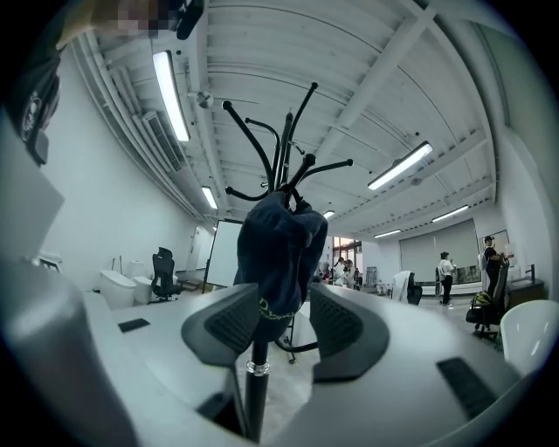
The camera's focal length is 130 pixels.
Question: Find the depth of the cap @ 280,254.
(1) 3 cm
(2) 15 cm
(3) 5 cm
(4) 9 cm
Answer: 2

Question: In terms of distance to the camera, which is greater: the spot at pixel 253,150 or the spot at pixel 228,279?
(1) the spot at pixel 228,279
(2) the spot at pixel 253,150
Answer: 2

Question: please estimate depth for the spot at pixel 170,206
(1) 482 cm
(2) 214 cm
(3) 142 cm
(4) 321 cm
Answer: 4

Question: Give an estimate of the distance between the cap @ 280,254 and the spot at pixel 160,226.
(1) 426 cm
(2) 662 cm
Answer: 1

Question: Is it more than 180 cm from the camera to the spot at pixel 160,226?
(1) No
(2) Yes
Answer: 2

Question: closest to cam between the spot at pixel 235,209 and the spot at pixel 356,121?
(1) the spot at pixel 356,121
(2) the spot at pixel 235,209
Answer: 1

Question: How far off is the spot at pixel 359,157 from whoever took this picture?
(1) 86 cm
(2) 189 cm
(3) 39 cm
(4) 18 cm
Answer: 2

